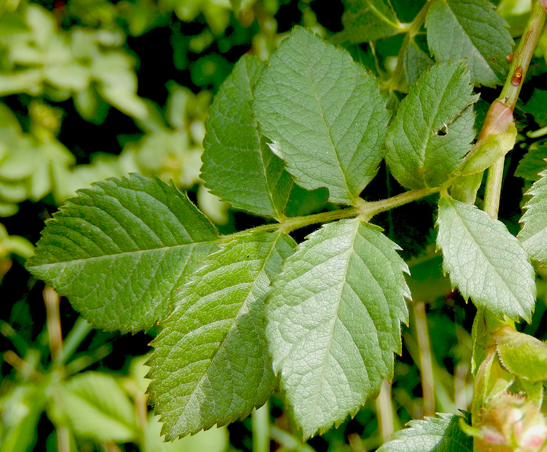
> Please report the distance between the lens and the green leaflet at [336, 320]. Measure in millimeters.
103 mm
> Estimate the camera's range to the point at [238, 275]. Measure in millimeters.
111 mm
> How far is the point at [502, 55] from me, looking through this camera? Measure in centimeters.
11.9 cm
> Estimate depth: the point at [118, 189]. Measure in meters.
0.119 m
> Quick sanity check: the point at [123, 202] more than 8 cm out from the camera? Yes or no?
yes
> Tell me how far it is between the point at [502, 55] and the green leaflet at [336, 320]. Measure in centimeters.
5.2 cm
